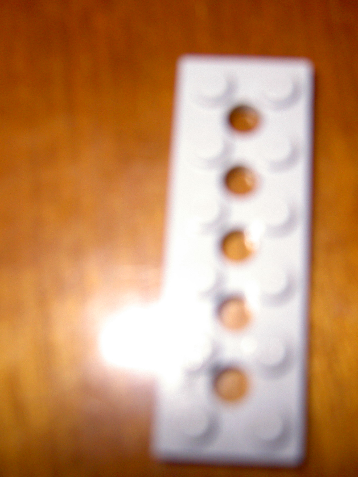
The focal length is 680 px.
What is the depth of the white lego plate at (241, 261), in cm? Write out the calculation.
Edge pixels: (239, 56), (228, 464)
Real span ≈ 4.8 cm
Apparent span = √((239 - 228)² + (464 - 56)²) = 408 px
Distance from the camera = focal length × real span / apparent span = 680 × 4.8 / 408 = 8.0 cm
